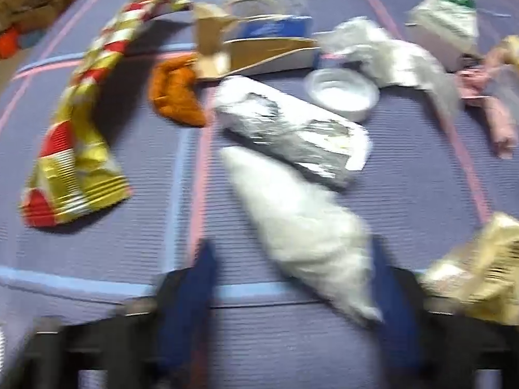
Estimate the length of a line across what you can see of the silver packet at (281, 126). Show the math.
Real span ≈ 8.1 cm
Endpoints: (214, 94), (364, 166)
Apparent span = √((364 − 214)² + (166 − 94)²) = 166 px
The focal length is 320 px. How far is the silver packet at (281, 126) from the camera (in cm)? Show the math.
Distance from the camera = focal length × real span / apparent span = 320 × 8.1 / 166 = 15.6 cm
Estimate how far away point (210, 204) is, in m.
0.141
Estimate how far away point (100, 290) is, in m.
0.110
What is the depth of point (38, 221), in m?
0.116
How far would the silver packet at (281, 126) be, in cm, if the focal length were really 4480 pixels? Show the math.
Distance from the camera = focal length × real span / apparent span = 4480 × 8.1 / 166 = 218.6 cm
